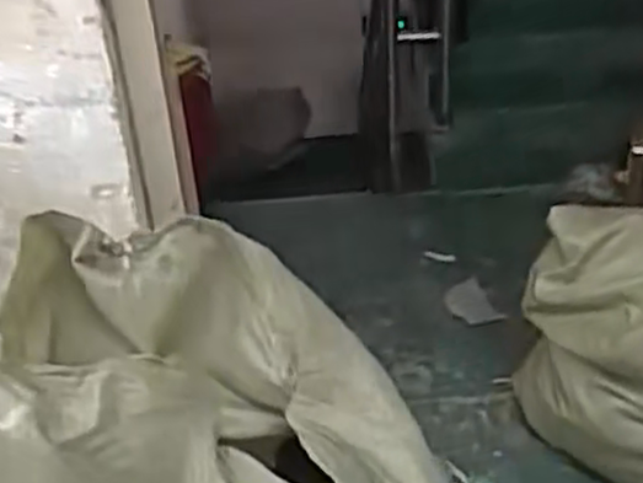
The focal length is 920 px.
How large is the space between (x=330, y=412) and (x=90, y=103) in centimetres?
89.2

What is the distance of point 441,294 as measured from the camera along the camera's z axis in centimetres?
245.0

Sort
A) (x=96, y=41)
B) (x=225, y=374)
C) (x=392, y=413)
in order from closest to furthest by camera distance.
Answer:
(x=392, y=413), (x=225, y=374), (x=96, y=41)

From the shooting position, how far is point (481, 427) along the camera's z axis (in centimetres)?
203.7

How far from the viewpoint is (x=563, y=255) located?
64.37 inches

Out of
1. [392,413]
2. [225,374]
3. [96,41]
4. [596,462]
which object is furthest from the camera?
[596,462]

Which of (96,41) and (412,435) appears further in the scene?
(96,41)

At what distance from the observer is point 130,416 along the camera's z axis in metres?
0.919

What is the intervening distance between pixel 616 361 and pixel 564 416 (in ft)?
0.801

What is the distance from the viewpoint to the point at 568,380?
1.664 meters

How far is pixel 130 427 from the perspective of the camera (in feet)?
3.022

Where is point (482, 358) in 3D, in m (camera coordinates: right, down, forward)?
(0.391, 0.284, 2.196)

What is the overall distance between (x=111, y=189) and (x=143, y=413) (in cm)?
77.6

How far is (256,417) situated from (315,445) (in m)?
0.163

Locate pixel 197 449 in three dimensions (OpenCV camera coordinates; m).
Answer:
(-0.125, 0.211, 0.927)

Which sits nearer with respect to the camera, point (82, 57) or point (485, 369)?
point (82, 57)

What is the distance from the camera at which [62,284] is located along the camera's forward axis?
0.973 metres

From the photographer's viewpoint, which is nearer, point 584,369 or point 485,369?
point 584,369

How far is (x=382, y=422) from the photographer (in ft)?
2.880

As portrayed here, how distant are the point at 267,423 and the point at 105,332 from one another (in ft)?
0.668

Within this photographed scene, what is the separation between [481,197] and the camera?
280.1 cm

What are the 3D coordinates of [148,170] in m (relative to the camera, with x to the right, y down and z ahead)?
(-0.303, -0.123, 1.645)

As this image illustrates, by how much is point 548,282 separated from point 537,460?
18.13 inches
